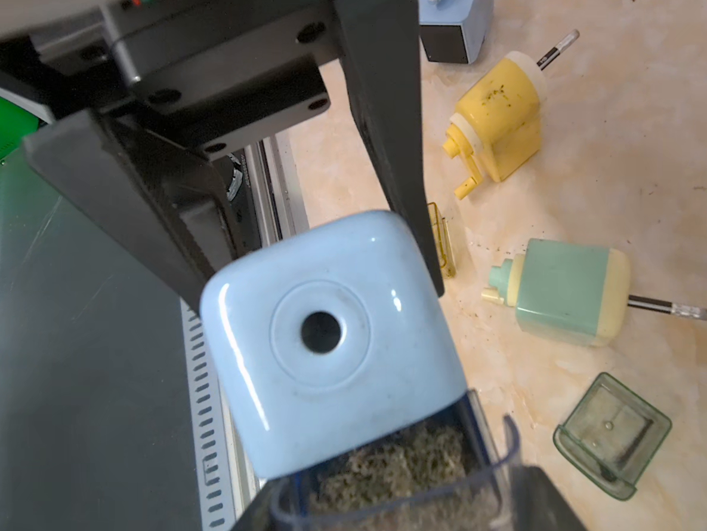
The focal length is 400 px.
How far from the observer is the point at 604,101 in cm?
33.4

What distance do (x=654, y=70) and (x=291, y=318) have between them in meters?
0.40

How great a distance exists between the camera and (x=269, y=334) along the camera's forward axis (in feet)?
0.26

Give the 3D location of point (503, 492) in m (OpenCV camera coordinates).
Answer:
(0.031, 0.043, 0.078)

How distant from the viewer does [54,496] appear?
50.2 centimetres

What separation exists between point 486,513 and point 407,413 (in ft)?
0.08

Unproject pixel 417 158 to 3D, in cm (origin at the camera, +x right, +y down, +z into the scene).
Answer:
(1.7, -2.5, 10.1)

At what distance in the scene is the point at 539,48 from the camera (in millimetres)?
375

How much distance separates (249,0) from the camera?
9.2cm

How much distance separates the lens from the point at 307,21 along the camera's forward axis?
9.7cm

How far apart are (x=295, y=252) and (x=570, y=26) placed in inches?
16.57

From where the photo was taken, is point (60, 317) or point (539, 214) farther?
point (60, 317)

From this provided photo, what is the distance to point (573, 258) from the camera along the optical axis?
0.787 ft

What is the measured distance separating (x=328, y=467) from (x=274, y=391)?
0.02 m

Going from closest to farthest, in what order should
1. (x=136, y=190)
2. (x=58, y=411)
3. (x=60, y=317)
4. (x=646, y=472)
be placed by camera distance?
(x=136, y=190) < (x=646, y=472) < (x=58, y=411) < (x=60, y=317)

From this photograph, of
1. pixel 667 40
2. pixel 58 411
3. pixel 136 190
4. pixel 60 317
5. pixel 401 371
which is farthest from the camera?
pixel 60 317

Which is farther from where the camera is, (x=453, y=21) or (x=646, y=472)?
(x=453, y=21)

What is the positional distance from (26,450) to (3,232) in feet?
1.11

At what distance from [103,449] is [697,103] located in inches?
26.55

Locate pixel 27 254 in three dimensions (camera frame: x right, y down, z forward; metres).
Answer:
(-0.475, -0.014, 0.657)

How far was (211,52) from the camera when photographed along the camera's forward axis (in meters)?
0.10

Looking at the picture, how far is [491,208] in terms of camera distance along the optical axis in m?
0.36

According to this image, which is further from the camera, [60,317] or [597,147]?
[60,317]
